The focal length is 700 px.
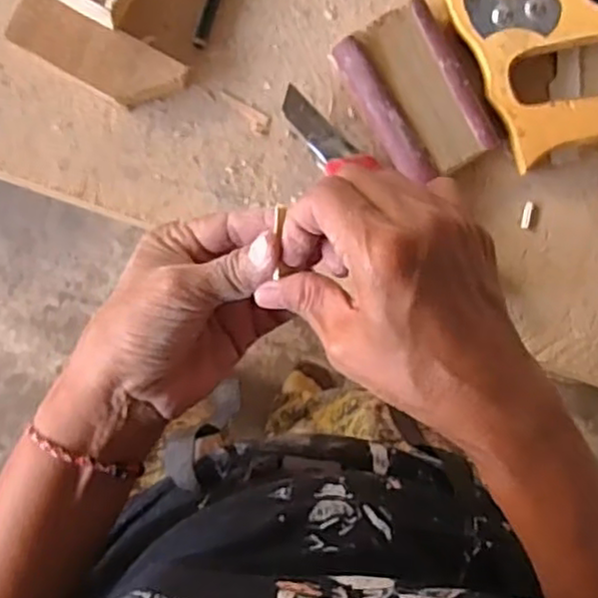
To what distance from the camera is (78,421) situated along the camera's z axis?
11.78 inches

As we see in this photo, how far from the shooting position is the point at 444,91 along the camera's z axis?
0.438 meters

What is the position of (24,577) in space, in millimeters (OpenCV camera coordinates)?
(-115, 118, 294)

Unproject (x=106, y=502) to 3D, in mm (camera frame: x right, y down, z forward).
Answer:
(-85, 92, 311)

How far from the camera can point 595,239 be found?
46.6cm

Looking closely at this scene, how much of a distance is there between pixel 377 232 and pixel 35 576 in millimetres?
205

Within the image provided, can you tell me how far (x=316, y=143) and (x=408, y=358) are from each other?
0.226m

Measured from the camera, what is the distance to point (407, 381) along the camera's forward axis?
0.252 m

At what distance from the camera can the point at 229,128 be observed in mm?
449

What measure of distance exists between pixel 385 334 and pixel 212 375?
0.105 m

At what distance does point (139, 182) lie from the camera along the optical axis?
0.446 meters

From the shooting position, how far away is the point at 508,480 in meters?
0.256

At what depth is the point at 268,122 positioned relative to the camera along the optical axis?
0.452 meters

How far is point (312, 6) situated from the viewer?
0.455m

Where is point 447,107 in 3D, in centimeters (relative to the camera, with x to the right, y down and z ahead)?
(9.4, -11.7, 43.8)
